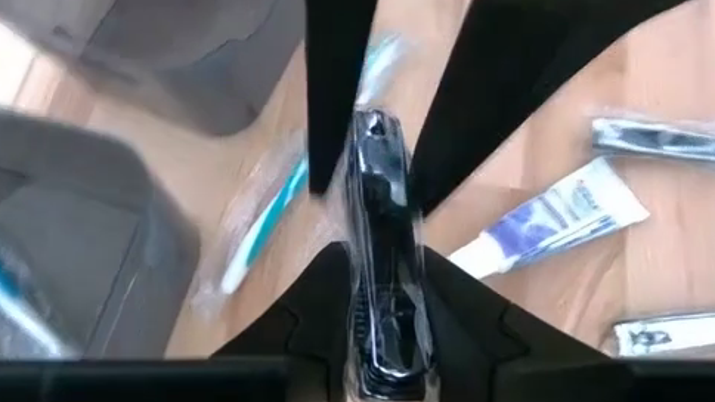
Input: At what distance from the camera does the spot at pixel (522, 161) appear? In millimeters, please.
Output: I'd say 253 millimeters.
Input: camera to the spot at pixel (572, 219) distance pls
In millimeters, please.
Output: About 231 millimeters.
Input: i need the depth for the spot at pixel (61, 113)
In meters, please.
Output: 0.267 meters, roughly.
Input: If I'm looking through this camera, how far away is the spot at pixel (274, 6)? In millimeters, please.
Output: About 221 millimeters from the camera.
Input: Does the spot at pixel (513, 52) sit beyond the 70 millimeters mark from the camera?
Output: yes
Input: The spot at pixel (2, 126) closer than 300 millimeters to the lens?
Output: yes
